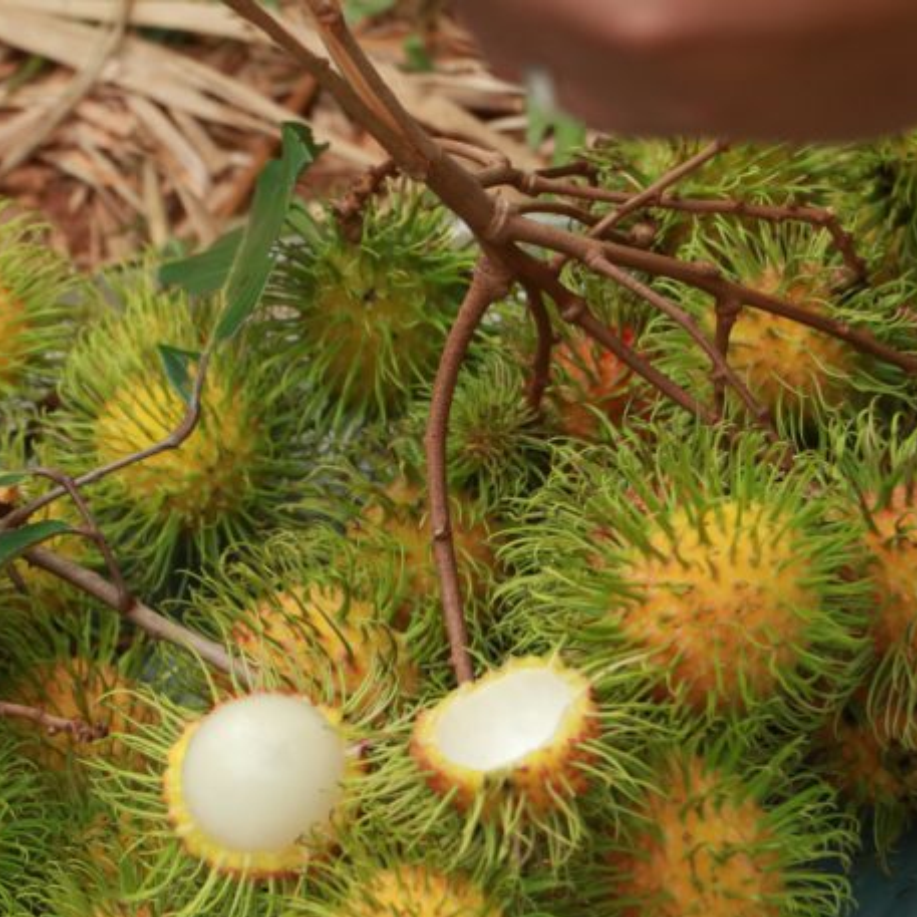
Please determine how far apart the white rambutan flesh seen at (261, 773) and the green rambutan seen at (695, 572) are.
(a) 34.4 centimeters
(b) 16.5 centimeters
(c) 7.9 centimeters

(c)

Please determine how far apart the rambutan stem seen at (440, 450) and point (895, 757) are.
(a) 4.6 centimeters
(b) 1.0 centimeters
(c) 2.1 centimeters
(d) 10.2 centimeters

(d)

Please determine how far apart point (669, 889) and point (73, 472) are.
(a) 9.3 centimeters
(b) 16.4 centimeters

(b)

Give me the depth of the green rambutan seen at (695, 572).
(a) 52.3 centimeters
(b) 25.2 centimeters

(a)

At what distance from the camera does the rambutan stem seen at (440, 450) appear?
(a) 25.6 centimeters
(b) 55.4 centimeters
(c) 119.9 centimeters

(b)

